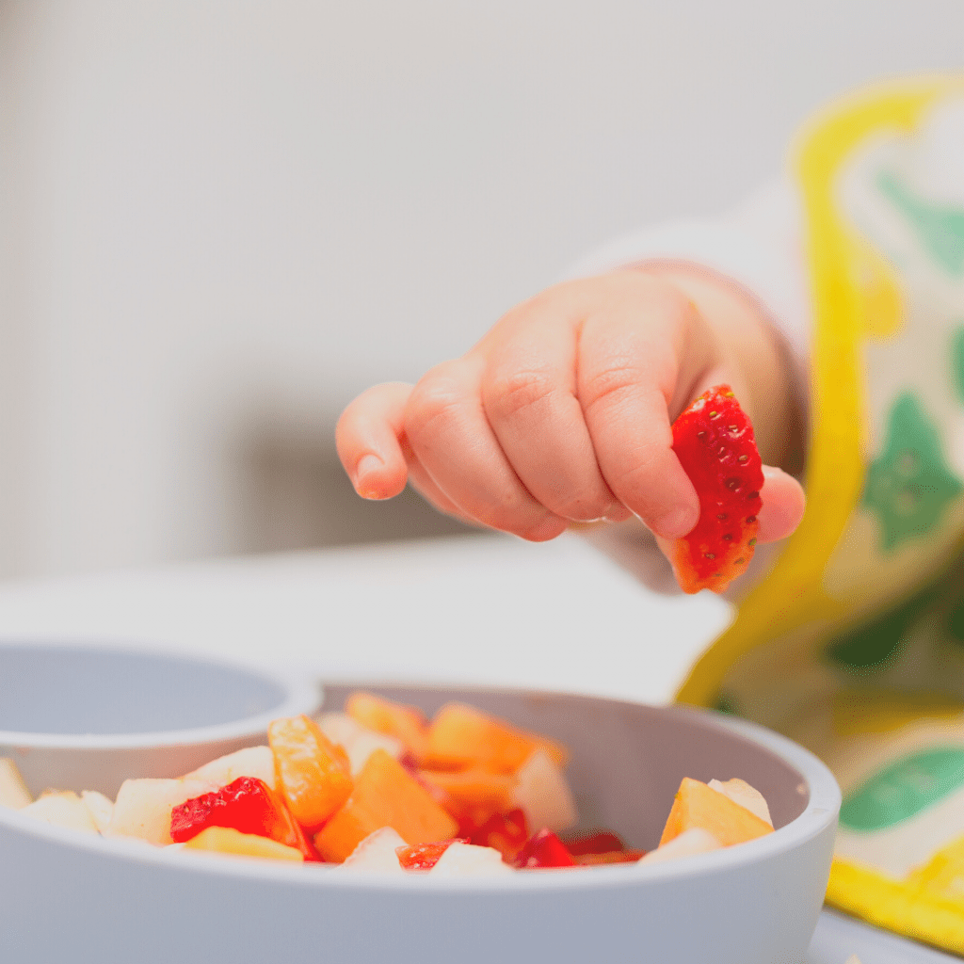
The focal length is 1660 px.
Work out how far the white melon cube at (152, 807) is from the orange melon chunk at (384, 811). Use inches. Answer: Just about 1.5 inches.
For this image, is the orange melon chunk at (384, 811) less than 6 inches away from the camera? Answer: nope
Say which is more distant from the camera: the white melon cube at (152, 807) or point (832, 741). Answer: Point (832, 741) is further.
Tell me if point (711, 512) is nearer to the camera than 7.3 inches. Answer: nope
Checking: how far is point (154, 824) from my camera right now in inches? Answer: It's 10.1 inches away.
